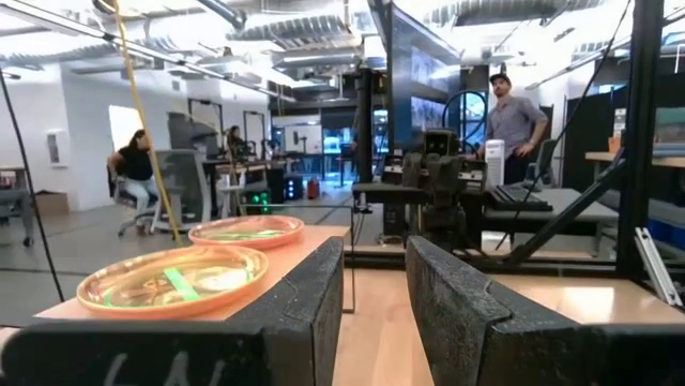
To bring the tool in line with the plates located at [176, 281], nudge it left.
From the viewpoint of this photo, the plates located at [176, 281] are 33.8 centimetres away.
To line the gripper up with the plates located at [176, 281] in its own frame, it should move 17.7 centimetres to the left and 13.9 centimetres down.
